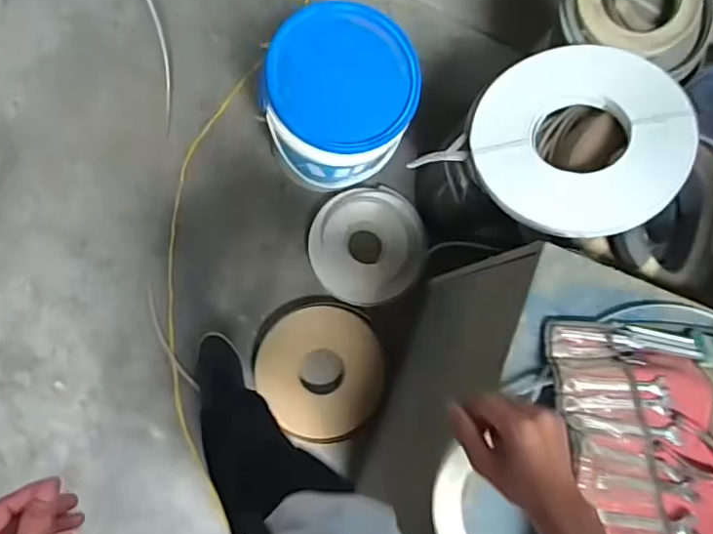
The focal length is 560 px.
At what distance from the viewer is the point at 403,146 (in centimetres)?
144.2

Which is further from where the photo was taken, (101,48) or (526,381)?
(101,48)

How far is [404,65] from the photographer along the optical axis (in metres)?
1.087

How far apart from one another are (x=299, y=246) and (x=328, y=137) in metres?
0.359

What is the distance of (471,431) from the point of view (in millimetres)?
513

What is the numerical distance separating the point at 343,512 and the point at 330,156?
831 millimetres

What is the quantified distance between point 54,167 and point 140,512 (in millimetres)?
829

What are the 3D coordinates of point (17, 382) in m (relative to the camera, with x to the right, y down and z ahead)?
(-0.784, 0.266, 1.257)

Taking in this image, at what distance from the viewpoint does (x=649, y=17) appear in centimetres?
111.6

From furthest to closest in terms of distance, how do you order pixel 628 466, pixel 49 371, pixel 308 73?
pixel 49 371, pixel 308 73, pixel 628 466

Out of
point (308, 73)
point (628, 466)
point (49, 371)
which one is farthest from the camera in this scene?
point (49, 371)

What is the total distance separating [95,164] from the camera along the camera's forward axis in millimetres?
1338

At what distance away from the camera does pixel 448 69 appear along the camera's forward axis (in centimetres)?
160.8

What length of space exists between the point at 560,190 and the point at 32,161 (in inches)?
46.10

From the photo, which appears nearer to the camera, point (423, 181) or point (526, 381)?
point (526, 381)

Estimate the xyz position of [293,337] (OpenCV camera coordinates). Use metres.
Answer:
(-0.153, 0.170, 1.333)

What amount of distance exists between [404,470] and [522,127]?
728 mm

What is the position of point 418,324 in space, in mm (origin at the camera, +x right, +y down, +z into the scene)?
(140, 130, 1255)

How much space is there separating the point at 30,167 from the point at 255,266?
573 mm

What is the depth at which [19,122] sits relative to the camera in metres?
1.360

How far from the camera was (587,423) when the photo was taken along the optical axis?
742 millimetres

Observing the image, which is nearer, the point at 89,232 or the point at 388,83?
the point at 388,83

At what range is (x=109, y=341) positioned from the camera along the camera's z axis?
131.2 centimetres
